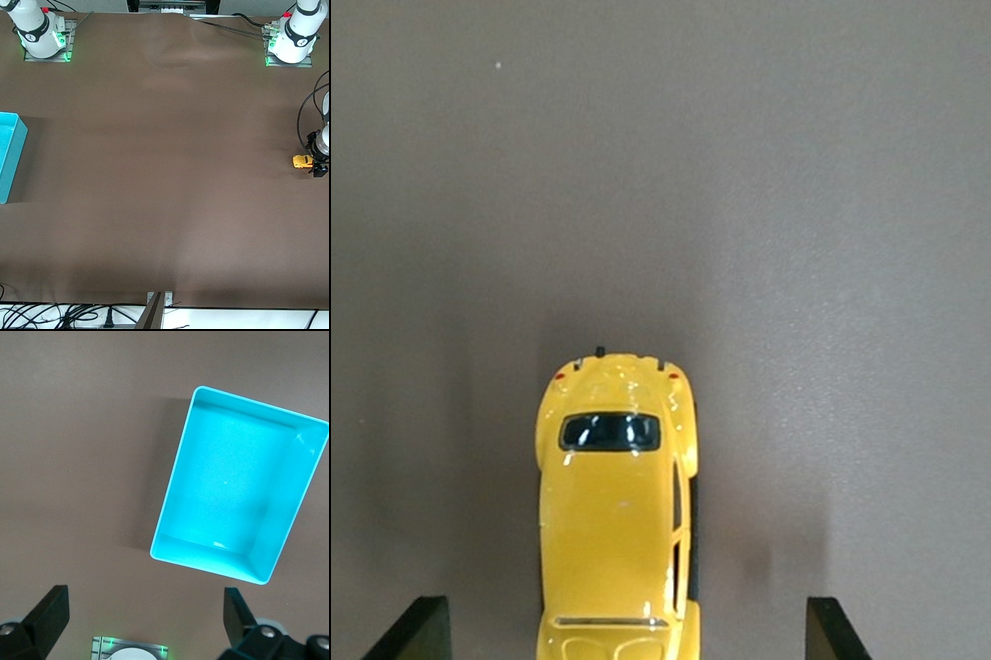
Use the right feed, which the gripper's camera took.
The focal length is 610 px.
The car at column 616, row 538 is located 2.6 centimetres from the end effector's fingertips.
